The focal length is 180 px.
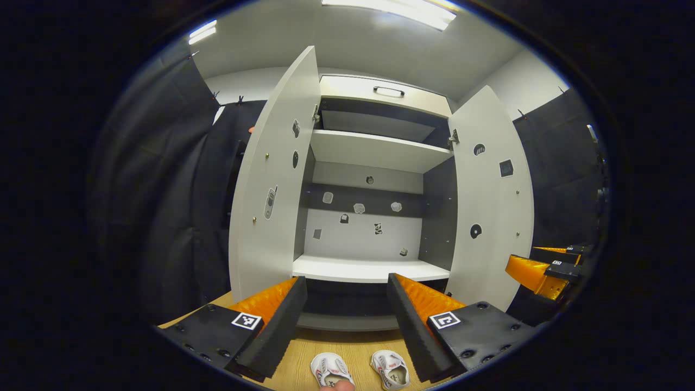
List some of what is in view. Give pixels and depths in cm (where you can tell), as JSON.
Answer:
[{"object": "white shoe cabinet", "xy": [374, 149], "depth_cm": 57.8}, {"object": "wooden floor", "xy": [355, 347]}]

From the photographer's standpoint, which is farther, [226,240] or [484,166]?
[226,240]

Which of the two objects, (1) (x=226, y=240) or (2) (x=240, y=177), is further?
(1) (x=226, y=240)

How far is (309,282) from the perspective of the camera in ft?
2.031

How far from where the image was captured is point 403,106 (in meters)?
0.499

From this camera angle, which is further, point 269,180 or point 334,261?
point 334,261

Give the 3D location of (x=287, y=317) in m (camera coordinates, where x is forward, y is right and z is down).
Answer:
(0.085, -0.039, 0.089)

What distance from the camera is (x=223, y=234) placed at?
78.4 cm

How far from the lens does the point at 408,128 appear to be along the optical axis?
64.2 centimetres

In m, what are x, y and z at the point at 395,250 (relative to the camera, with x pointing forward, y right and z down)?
(0.703, 0.213, 0.252)

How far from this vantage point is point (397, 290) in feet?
0.368

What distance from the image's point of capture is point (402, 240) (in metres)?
0.707

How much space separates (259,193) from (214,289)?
3.395ft

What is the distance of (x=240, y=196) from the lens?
168 millimetres

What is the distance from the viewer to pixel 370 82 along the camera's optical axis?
0.512 m

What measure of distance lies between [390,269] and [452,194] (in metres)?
0.338

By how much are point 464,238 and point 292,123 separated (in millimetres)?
518

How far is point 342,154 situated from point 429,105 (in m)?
0.404
